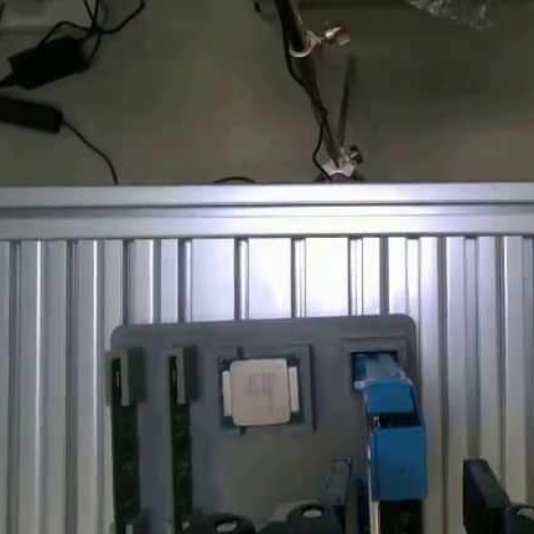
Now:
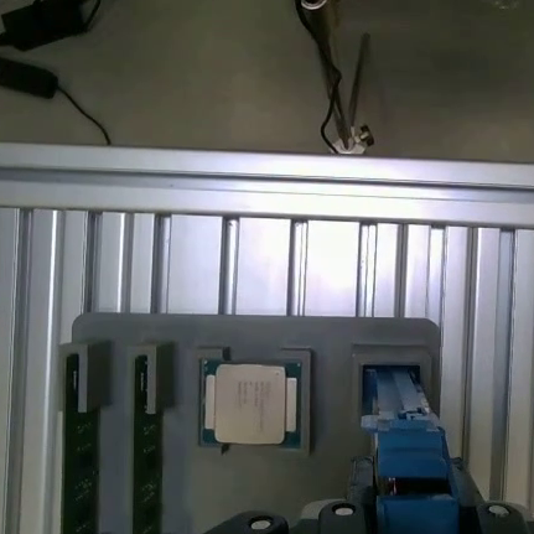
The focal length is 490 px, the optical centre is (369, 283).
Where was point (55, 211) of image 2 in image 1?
[94, 240]
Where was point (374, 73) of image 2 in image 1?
[361, 94]
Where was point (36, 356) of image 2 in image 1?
[83, 362]
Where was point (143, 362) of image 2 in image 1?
[173, 361]
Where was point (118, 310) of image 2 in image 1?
[150, 321]
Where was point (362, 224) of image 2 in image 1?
[350, 239]
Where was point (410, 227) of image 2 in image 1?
[390, 239]
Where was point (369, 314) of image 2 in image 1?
[360, 312]
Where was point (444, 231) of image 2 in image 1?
[419, 241]
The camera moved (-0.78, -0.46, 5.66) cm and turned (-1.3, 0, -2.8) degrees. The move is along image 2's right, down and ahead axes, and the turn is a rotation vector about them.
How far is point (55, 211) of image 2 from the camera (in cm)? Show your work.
In image 1: (94, 240)
Lens distortion: small
With the camera's turn undone = (94, 240) rotated by (1.3, 0, 2.8) degrees = (96, 215)
Parallax in x = 96 - 55 = 41 px
Pixels from centre = 96 - 369 = -273 px
Depth = (focal length · move right - pixels from centre · move ahead) / parallax = (490 · (-0.78) - (-273) · 5.66) / 41 = (-382.2 - (-1545.18)) / 41 = 1162.98 / 41 = 28.4 cm
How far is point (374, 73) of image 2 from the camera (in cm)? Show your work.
In image 1: (361, 94)
Lens distortion: small
With the camera's turn undone = (361, 94) rotated by (1.3, 0, 2.8) degrees = (371, 81)
Parallax in y = 81 - 73 = 8 px, too small to triangulate
Estimated depth ≈ 112.4 cm
